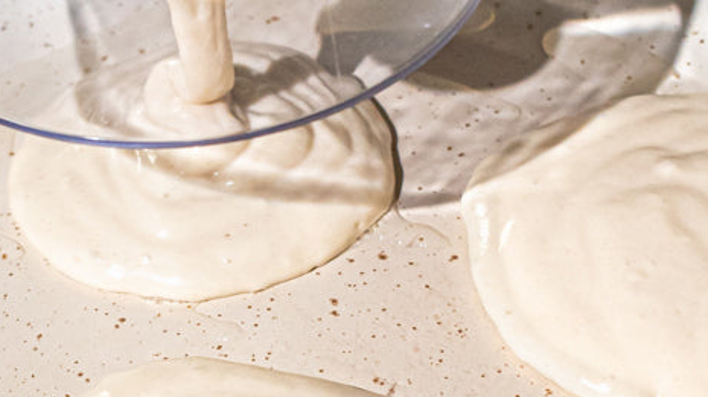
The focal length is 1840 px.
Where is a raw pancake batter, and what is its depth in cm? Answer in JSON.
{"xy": [213, 183], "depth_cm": 37.8}
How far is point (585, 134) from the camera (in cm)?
38.6
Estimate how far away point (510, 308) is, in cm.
35.7
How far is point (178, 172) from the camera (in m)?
0.38
